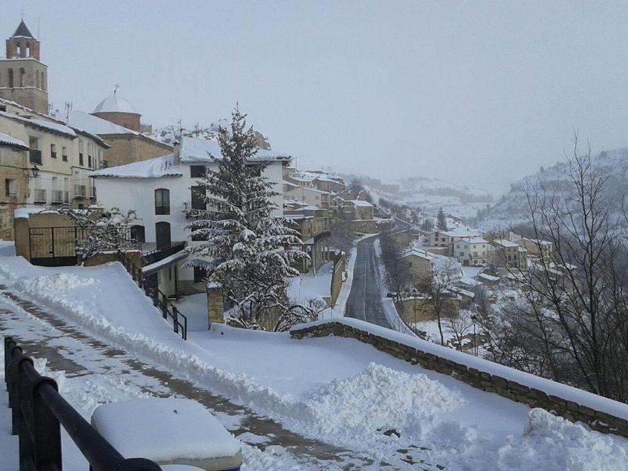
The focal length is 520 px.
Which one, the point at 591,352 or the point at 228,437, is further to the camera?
the point at 591,352

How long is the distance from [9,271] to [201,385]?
12944 millimetres

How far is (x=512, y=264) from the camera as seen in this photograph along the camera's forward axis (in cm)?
1461

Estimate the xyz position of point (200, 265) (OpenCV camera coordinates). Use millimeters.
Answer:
(-5233, 1360, 24018)

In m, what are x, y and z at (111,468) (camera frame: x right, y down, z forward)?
(-0.58, 0.66, 1.48)

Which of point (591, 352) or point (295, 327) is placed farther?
point (295, 327)

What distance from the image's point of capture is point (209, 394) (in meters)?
9.30

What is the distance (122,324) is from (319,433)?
26.7ft

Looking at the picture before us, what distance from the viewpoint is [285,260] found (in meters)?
21.7

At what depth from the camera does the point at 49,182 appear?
42.4 meters

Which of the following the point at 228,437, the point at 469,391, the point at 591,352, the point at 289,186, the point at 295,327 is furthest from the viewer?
the point at 289,186

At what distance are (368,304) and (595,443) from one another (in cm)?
4529

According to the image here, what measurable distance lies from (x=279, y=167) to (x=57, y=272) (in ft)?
65.5

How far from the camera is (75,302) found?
50.4 ft

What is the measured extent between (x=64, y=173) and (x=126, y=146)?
699 inches

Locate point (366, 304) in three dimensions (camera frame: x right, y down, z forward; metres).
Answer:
(5.04, 6.66, 50.93)

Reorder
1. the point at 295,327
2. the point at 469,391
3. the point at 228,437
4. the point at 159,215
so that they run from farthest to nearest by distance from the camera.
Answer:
the point at 159,215 → the point at 295,327 → the point at 469,391 → the point at 228,437

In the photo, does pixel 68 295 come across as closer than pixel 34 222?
Yes

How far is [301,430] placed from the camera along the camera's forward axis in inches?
307

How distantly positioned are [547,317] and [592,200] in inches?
122

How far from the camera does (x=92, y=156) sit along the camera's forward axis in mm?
52282

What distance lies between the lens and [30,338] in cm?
1162

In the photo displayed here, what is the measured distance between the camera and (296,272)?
21.7 meters
